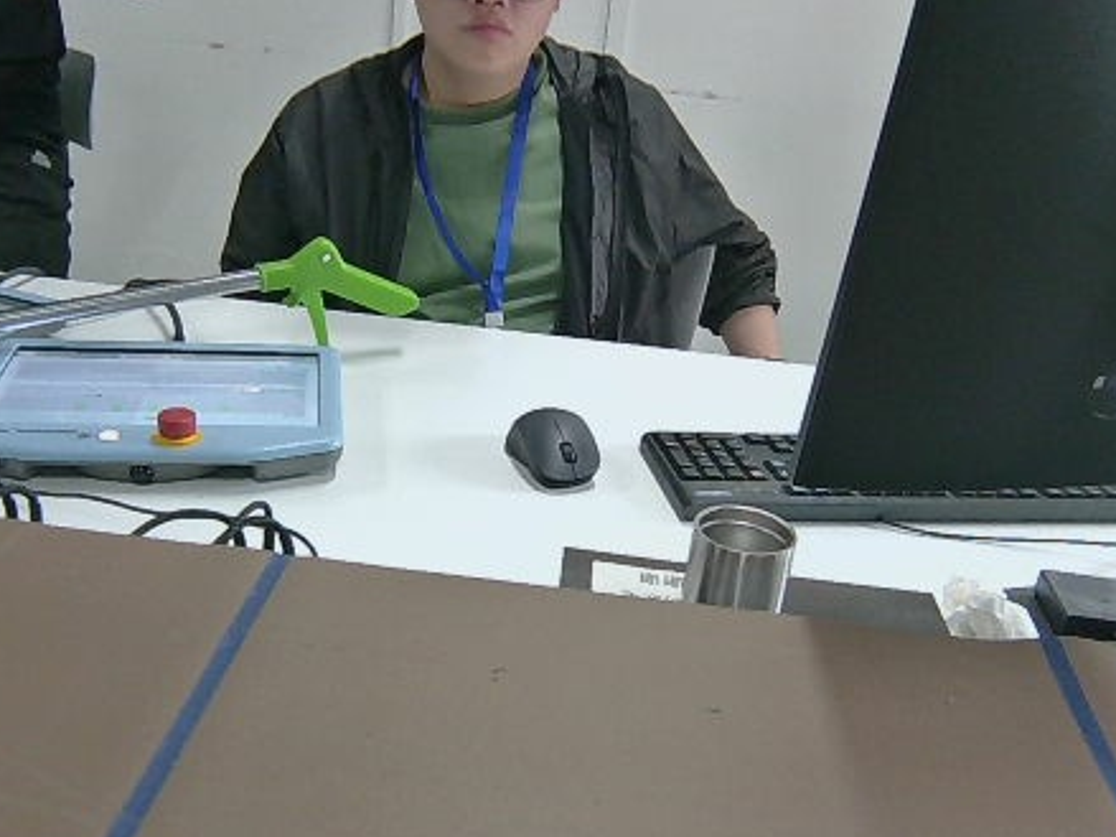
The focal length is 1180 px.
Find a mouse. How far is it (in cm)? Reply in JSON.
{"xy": [547, 441], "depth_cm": 96.9}
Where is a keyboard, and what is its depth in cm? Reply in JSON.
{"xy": [700, 466], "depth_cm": 96.9}
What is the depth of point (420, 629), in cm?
56.3
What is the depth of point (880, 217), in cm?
59.9
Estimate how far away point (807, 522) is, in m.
0.937
